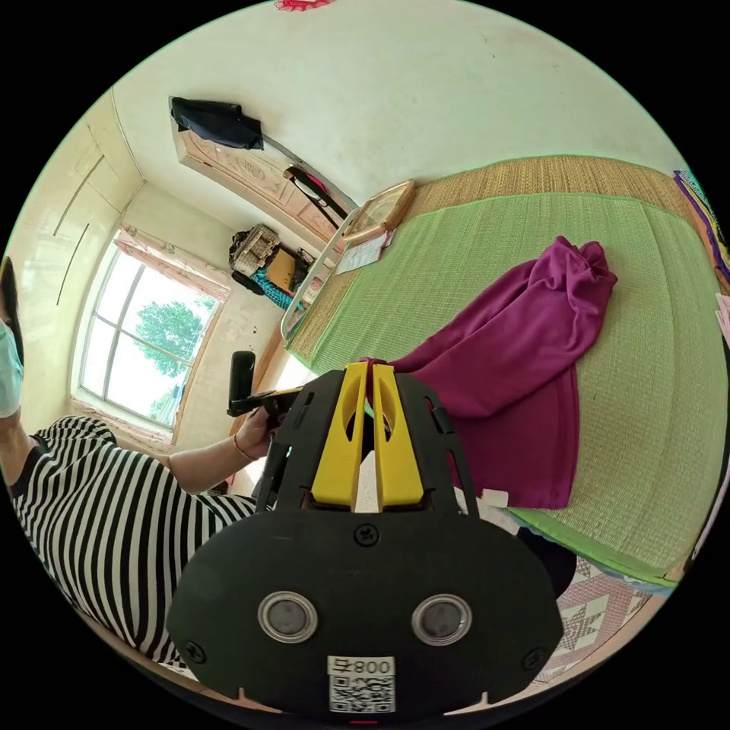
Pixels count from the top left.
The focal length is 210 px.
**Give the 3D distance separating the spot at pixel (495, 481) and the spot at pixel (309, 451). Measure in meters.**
About 0.266 meters

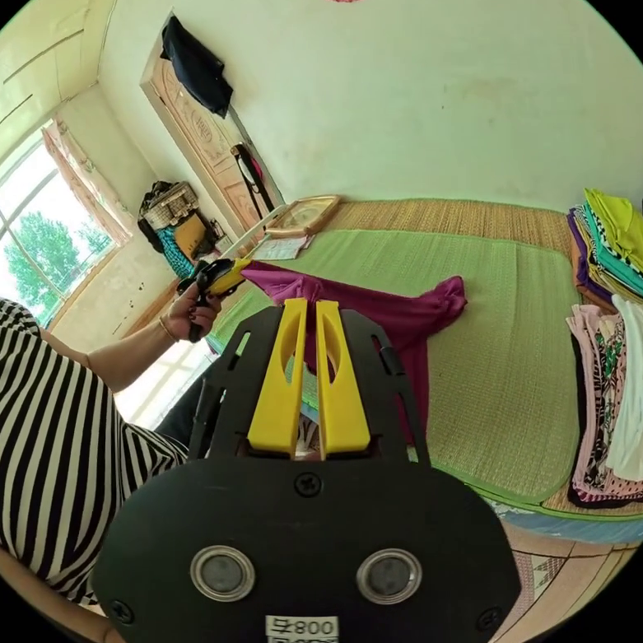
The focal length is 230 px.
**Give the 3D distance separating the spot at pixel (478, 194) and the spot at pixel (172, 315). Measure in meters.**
About 1.041 meters

